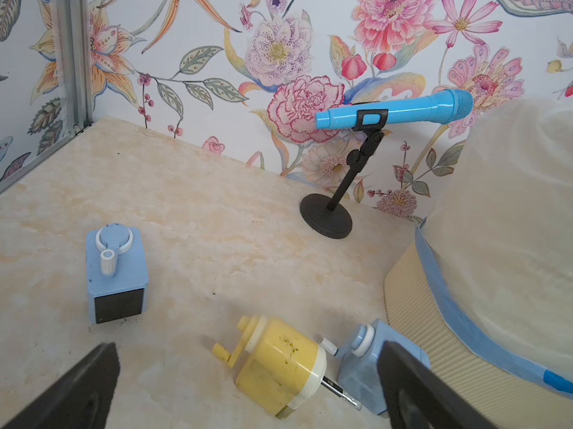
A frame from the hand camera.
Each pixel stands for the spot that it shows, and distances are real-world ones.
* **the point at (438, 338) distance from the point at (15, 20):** 685 mm
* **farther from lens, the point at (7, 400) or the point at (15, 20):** The point at (15, 20)
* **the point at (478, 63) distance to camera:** 513 mm
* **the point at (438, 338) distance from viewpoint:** 357 mm
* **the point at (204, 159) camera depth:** 556 mm
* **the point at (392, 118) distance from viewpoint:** 442 mm
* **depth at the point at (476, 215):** 320 mm
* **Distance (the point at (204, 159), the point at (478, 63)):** 523 mm
